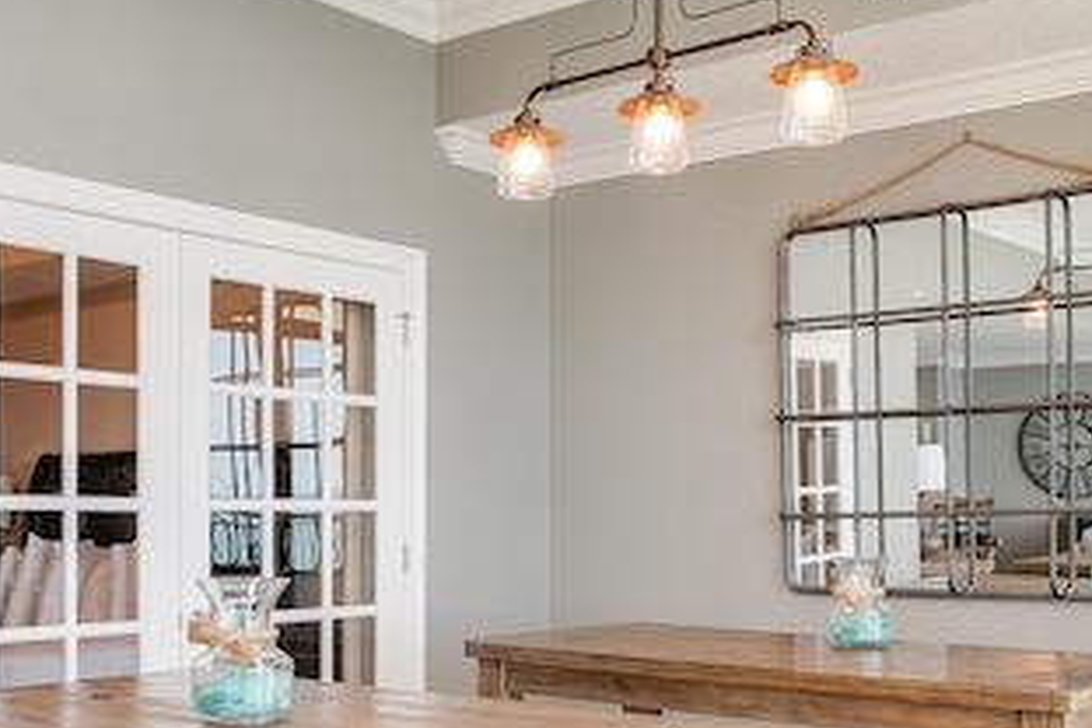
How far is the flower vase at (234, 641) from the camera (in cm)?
222.1
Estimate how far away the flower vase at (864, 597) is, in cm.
337.8
